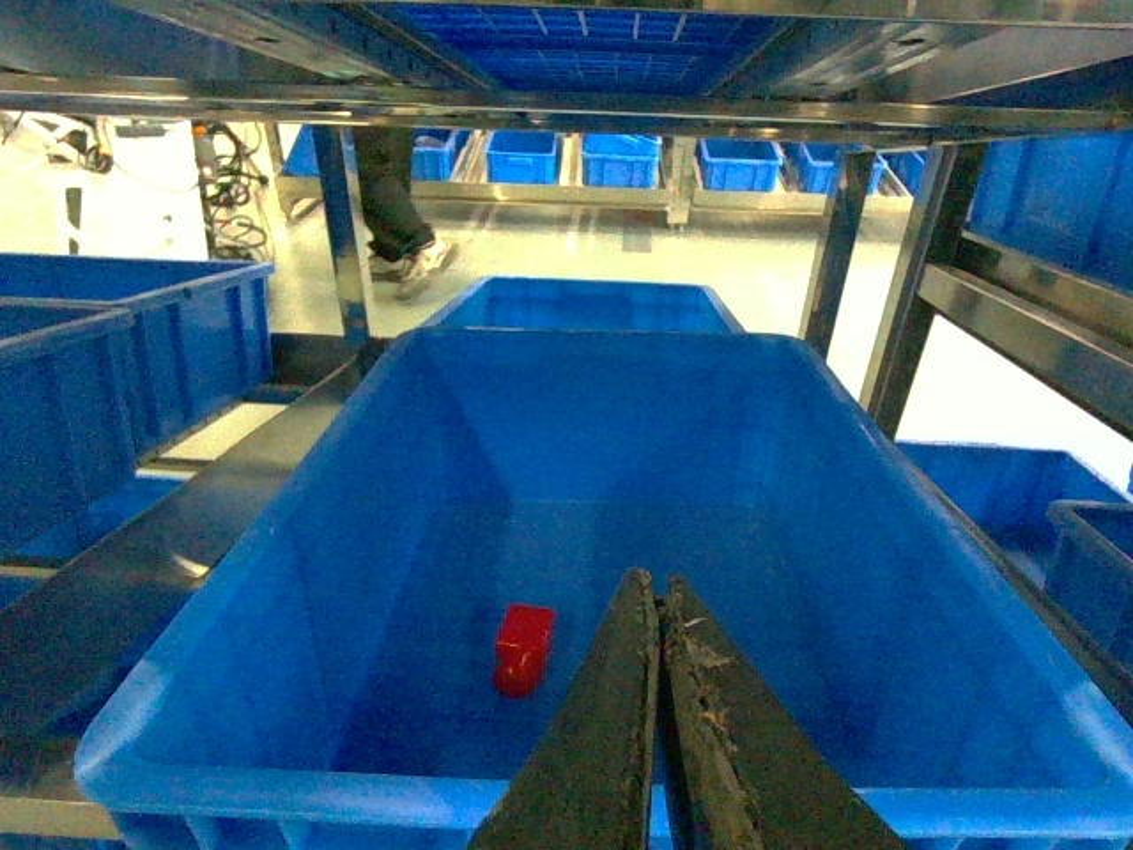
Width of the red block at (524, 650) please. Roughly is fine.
3 cm

